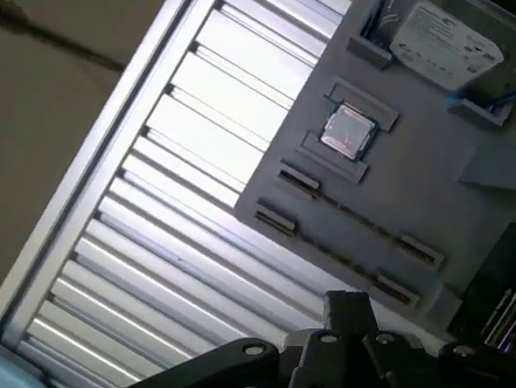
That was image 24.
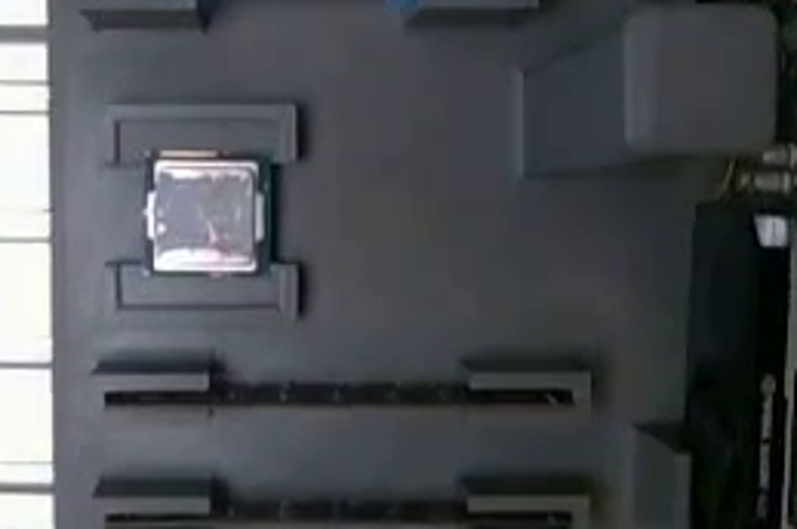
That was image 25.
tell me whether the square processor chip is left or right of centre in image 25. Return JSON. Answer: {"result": "left"}
